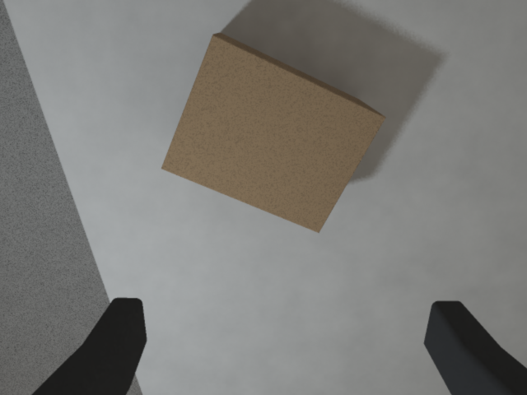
Prompt: How much up or down, in end-effector terms, separates the jaws' aim from the box @ [269, 134]? Report lengths in cm. Answer in a sentence.
Response: To bring the jaws onto the box @ [269, 134] vertically in the wrist view, the gripper should travel 0.5 cm up.

Prompt: fingertips to the point at [476, 53], full move in tool frame pls
Report lengths in cm. Answer in a sentence.
Response: Your fingertips get to the point at [476, 53] if you move the hand 21.5 cm to the right, 6.5 cm up and 33.7 cm forward.

Prompt: In gripper coordinates, how is the point at [455, 62] offset from the fingertips? Report lengths in cm. Answer in a sentence.
Response: I can touch the point at [455, 62] with my fingertips by moving 19.5 cm to the right, 5.6 cm up and 33.7 cm forward.

Prompt: Please say if the point at [391, 254] is on the left or right of the tool. Answer in a sentence.
Response: Relative to the gripper, the point at [391, 254] is on the right.

